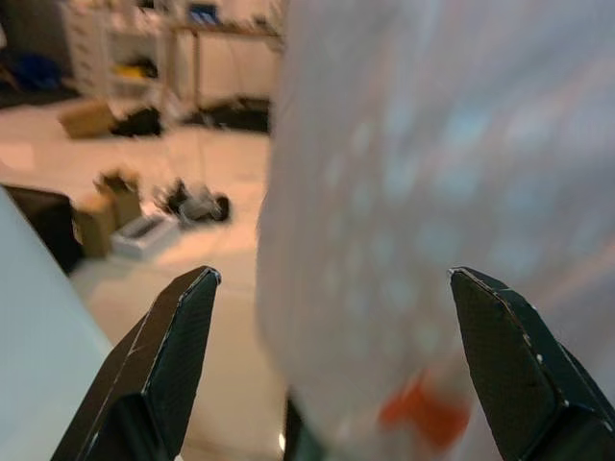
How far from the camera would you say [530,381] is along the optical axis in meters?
0.075

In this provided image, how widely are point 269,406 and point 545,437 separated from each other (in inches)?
34.41

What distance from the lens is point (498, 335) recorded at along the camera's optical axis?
0.086 metres

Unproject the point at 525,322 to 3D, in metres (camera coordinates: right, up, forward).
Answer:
(0.044, -0.019, 0.080)

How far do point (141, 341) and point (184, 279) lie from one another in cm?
2.7

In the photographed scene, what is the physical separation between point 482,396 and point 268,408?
85.4cm

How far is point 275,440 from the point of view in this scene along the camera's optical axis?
0.822 metres

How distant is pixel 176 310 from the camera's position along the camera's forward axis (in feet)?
0.273

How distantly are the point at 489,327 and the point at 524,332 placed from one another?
1.3 cm

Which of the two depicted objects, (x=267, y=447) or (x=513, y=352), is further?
(x=267, y=447)

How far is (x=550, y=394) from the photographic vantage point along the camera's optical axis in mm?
69

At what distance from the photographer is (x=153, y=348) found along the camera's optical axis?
74 mm

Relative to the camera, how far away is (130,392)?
6.5 cm

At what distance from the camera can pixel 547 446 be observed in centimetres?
7.2

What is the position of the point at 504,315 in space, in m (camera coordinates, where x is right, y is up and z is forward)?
(0.042, -0.019, 0.084)

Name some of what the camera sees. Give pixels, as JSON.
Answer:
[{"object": "pillow", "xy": [423, 192]}]
